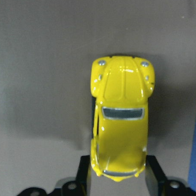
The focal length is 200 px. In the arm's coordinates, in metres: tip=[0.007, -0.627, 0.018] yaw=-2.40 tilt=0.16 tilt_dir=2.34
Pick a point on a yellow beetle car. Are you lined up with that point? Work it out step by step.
Yellow beetle car: pixel (120, 115)
Going straight down, the gripper lands at: (119, 165)
Offset right in the picture: about -0.001 m
Offset up in the picture: about 0.049 m
Picture right, in the arm's axes = (cos(yaw), sin(yaw)) = (cos(-2.40), sin(-2.40)) = (-0.737, -0.675)
Picture up, in the arm's axes = (-sin(yaw), cos(yaw)) = (0.675, -0.737)
Move = offset right * picture right + offset up * picture up = -0.001 * (-0.737, -0.675) + 0.049 * (0.675, -0.737) = (0.034, -0.035) m
Goal = tip + move = (0.007, -0.627) + (0.034, -0.035) = (0.041, -0.662) m
Length of the move = sqrt(0.034^2 + (-0.035)^2) = 0.049 m
Lined up (within 0.02 m)? 0.049 >= 0.02, so no
